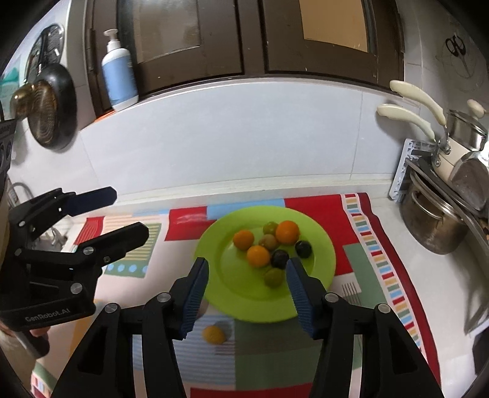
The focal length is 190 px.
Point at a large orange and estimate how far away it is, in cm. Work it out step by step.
Position in the image: (287, 232)
Edge pixels: (285, 244), (289, 220)
Size in the image = √((289 - 285)² + (244 - 220)²) = 24 px
True size ≈ 3.7 cm
Distance = focal length × true size / size in the image = 190 × 3.7 / 24 = 29.3 cm
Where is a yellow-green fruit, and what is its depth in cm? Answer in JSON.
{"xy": [213, 333], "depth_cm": 18.6}
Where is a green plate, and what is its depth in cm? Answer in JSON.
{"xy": [237, 289], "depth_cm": 24.8}
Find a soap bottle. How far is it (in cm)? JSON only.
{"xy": [123, 80], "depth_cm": 22.9}
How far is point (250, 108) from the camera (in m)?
0.280
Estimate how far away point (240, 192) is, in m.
0.369
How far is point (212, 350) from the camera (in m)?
0.184
